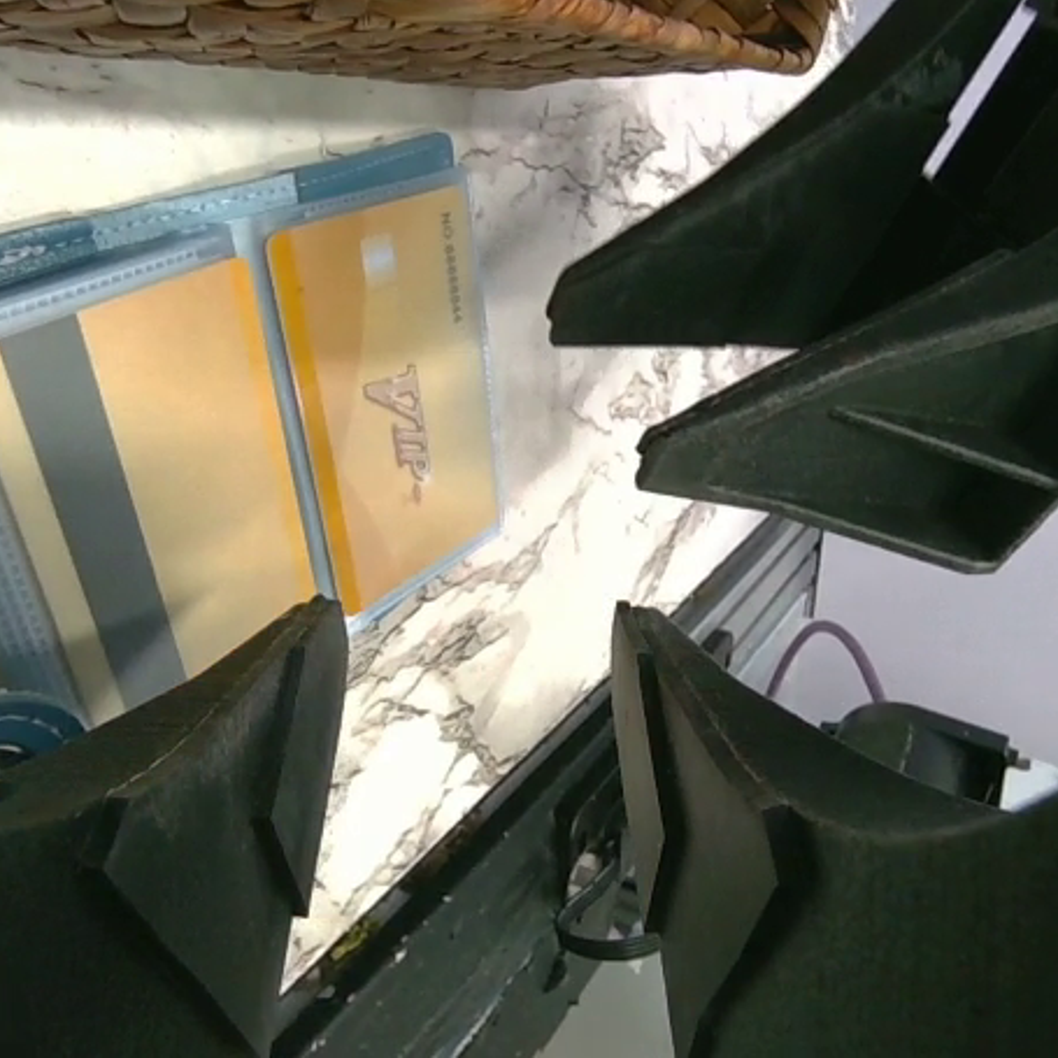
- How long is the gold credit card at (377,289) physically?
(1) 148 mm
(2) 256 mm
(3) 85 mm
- (3) 85 mm
